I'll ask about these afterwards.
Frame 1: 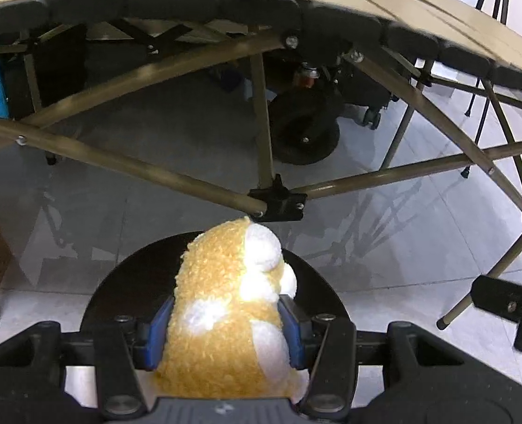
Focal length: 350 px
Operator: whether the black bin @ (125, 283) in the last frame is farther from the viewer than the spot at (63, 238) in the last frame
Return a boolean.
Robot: False
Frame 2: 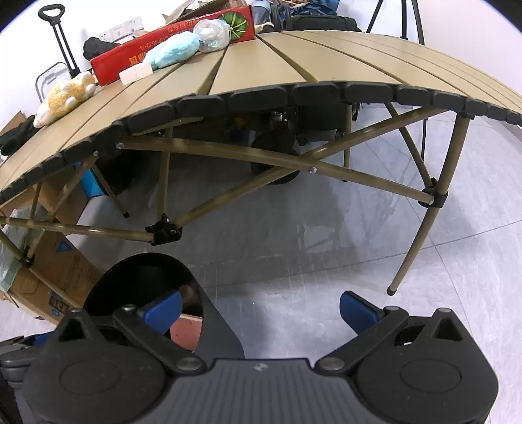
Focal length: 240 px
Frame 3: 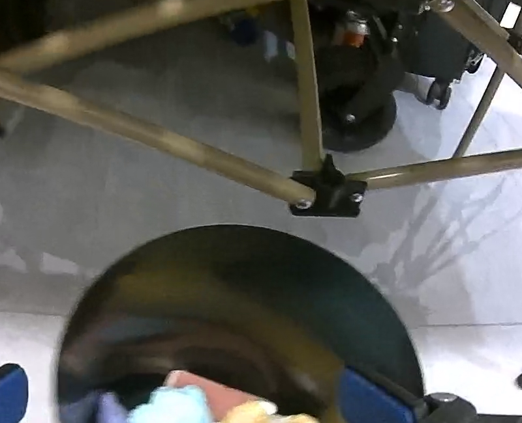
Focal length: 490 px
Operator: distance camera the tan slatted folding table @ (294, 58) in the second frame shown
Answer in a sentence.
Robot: Along the camera's viewing axis, the tan slatted folding table @ (294, 58) in the second frame shown is 15.5 centimetres out.
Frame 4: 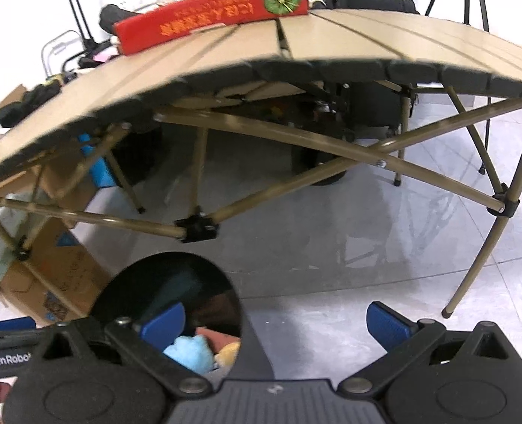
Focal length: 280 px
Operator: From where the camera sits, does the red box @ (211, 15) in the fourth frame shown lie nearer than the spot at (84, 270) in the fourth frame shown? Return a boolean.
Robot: True
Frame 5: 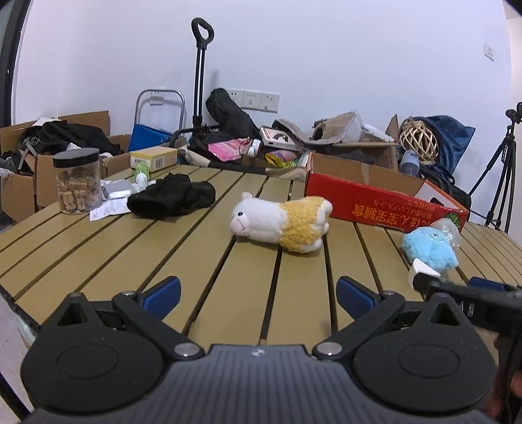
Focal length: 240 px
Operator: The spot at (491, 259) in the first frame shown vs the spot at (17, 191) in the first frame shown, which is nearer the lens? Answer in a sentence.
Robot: Measured from the camera, the closer of the spot at (491, 259) in the first frame shown and the spot at (17, 191) in the first frame shown is the spot at (17, 191) in the first frame shown.
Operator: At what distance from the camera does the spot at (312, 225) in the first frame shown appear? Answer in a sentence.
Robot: The distance from the camera to the spot at (312, 225) in the first frame shown comes out to 72.3 centimetres.
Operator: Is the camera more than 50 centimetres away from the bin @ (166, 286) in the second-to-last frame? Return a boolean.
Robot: False
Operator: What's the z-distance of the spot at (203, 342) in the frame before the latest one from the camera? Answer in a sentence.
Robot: The spot at (203, 342) in the frame before the latest one is at a depth of 42.5 centimetres.
